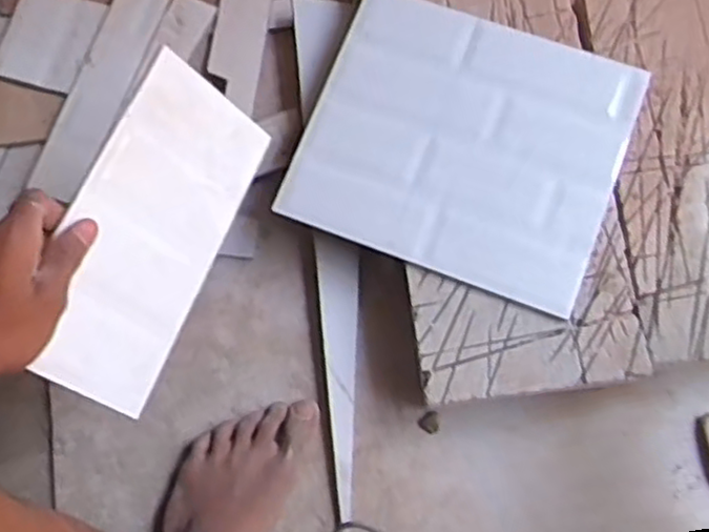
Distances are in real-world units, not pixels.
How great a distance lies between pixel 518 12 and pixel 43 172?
0.503 meters

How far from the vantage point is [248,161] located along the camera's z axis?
1.952 ft

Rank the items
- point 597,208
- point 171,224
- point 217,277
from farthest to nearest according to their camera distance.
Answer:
1. point 217,277
2. point 597,208
3. point 171,224

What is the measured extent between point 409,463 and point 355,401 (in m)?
0.077

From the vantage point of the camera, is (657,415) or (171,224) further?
(657,415)

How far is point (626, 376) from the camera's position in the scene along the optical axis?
63.3cm

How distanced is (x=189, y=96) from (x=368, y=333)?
28.6 centimetres

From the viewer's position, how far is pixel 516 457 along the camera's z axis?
0.688 meters

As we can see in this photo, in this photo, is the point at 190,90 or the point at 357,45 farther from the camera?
the point at 357,45

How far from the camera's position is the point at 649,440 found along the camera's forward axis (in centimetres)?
68.7

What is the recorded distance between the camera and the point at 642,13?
0.707 m

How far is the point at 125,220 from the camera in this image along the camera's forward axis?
0.527 meters

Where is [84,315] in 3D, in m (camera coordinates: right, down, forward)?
(-0.187, 0.035, 0.511)

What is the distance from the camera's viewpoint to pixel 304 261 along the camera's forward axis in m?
0.738

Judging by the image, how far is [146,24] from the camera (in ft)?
2.547

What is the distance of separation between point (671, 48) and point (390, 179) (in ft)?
0.973

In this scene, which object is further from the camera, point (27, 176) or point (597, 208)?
point (27, 176)

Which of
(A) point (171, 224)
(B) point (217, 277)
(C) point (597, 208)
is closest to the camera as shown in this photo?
(A) point (171, 224)

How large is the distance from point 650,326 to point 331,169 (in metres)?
0.318

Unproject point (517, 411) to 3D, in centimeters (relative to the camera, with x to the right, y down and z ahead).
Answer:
(15.4, 13.8, 69.3)

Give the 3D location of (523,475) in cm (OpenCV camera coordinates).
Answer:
(15.9, 19.7, 68.7)

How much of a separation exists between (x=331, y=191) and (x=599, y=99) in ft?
0.868

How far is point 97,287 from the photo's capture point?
51.7cm
